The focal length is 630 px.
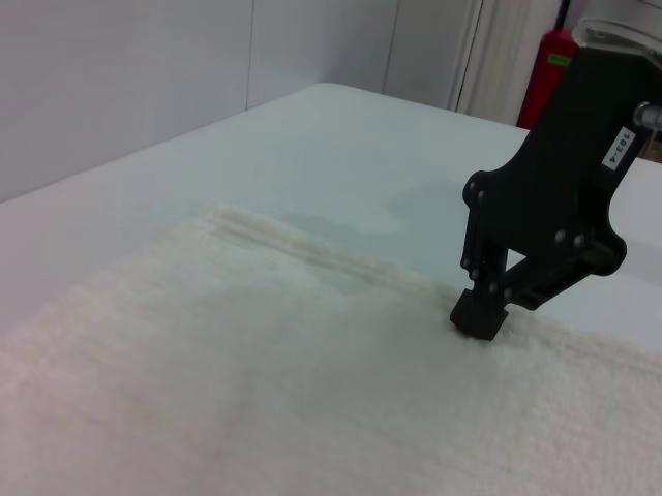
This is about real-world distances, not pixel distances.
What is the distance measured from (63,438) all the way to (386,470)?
0.399 ft

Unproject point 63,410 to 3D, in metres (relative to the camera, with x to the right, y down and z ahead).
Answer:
(-0.102, 0.063, 0.248)

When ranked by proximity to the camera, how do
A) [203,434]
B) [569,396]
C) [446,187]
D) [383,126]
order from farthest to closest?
[383,126] > [446,187] > [569,396] > [203,434]

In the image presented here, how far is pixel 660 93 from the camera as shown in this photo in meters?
0.27

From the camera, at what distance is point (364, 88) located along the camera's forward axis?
35.06 inches

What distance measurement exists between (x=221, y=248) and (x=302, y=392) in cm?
13.0

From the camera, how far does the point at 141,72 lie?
472mm

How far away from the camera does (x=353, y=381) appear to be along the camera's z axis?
11.26 inches

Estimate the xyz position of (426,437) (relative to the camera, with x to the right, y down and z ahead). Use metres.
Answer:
(0.042, 0.077, 0.262)

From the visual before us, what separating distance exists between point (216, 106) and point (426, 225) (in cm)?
24.2

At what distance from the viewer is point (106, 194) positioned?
1.390ft

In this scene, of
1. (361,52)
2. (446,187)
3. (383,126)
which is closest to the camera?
(446,187)

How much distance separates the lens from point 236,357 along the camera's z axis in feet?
0.95

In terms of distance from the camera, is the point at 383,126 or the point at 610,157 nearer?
the point at 610,157

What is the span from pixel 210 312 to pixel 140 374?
0.182 feet

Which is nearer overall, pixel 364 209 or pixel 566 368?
pixel 566 368

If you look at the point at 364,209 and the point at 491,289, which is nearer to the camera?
the point at 491,289

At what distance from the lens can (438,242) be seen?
0.43 meters

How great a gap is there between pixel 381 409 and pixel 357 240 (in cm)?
16.0

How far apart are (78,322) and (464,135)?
0.47 metres

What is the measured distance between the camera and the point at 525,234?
293 millimetres

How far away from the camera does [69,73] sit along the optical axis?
0.41 m

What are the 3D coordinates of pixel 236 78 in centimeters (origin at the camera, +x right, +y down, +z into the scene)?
(-8.2, -16.1, 58.9)
